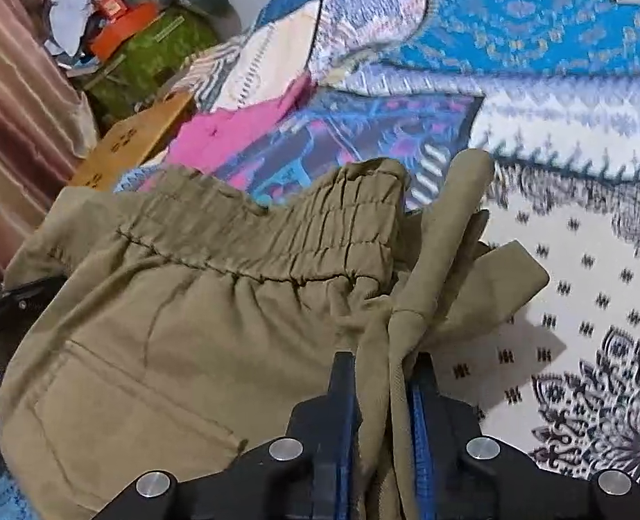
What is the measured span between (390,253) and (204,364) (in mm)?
87

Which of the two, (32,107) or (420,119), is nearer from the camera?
(420,119)

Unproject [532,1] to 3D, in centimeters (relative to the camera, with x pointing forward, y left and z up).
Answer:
(33.2, -20.3, 26.3)

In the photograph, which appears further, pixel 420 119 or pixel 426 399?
pixel 420 119

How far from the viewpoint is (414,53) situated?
0.327 metres

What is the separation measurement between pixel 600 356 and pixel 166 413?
0.178m

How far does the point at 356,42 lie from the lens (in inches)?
19.49

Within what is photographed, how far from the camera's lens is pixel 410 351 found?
10.8 centimetres

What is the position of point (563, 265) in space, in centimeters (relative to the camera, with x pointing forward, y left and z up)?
(17.5, -11.1, -0.2)

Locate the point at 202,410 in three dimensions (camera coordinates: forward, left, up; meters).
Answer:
(0.157, 0.047, -0.058)

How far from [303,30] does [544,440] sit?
1.989 feet

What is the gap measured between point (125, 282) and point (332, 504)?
0.183m

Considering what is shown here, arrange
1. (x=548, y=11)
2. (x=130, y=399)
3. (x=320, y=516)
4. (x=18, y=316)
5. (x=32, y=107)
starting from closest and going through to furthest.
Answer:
(x=320, y=516), (x=130, y=399), (x=18, y=316), (x=548, y=11), (x=32, y=107)

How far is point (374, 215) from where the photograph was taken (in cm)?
16.0

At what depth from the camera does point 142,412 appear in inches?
6.35

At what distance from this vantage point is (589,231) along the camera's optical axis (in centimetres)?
17.8

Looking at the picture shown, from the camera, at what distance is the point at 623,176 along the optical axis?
185 millimetres

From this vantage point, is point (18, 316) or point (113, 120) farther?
point (113, 120)

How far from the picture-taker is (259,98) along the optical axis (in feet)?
1.857

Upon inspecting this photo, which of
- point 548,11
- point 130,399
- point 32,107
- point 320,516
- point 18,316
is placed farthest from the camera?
point 32,107

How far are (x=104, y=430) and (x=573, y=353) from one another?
0.664ft

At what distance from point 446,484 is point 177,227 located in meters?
0.192

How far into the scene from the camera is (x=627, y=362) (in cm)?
13.5
